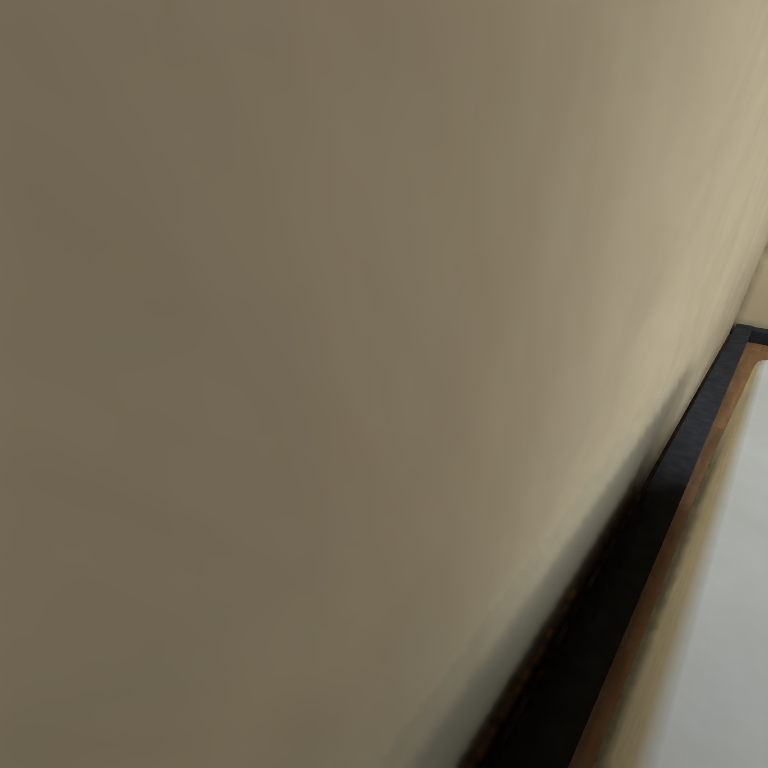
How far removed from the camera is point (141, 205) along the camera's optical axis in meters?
0.087

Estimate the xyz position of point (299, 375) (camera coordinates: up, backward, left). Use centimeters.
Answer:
(0.3, -13.4, 3.0)

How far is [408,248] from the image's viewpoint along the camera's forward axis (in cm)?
15.3

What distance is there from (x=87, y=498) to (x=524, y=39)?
0.234 metres

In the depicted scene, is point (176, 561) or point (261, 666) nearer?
point (176, 561)

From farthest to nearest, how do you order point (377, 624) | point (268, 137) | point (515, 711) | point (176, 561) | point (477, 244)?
point (515, 711), point (377, 624), point (477, 244), point (176, 561), point (268, 137)

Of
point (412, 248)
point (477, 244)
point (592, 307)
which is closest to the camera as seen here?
point (412, 248)

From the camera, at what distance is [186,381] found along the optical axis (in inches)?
4.20

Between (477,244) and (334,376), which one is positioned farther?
(477,244)

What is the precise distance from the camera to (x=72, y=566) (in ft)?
0.330

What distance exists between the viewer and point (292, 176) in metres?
0.110

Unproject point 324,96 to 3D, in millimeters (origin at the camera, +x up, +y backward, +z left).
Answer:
(83, -109, 17)

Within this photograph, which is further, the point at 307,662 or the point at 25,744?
the point at 307,662

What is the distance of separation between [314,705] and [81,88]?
0.276 metres

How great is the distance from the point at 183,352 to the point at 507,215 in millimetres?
171

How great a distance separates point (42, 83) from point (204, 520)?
0.115 metres

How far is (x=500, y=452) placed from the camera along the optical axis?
0.967 feet

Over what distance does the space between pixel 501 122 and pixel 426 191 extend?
5.8 cm

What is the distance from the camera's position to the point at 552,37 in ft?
0.582

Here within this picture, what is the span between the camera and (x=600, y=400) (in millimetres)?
487

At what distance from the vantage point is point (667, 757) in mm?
342

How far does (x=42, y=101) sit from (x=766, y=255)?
392.1 centimetres

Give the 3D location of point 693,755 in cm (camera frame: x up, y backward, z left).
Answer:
(-33.5, -34.3, -27.9)
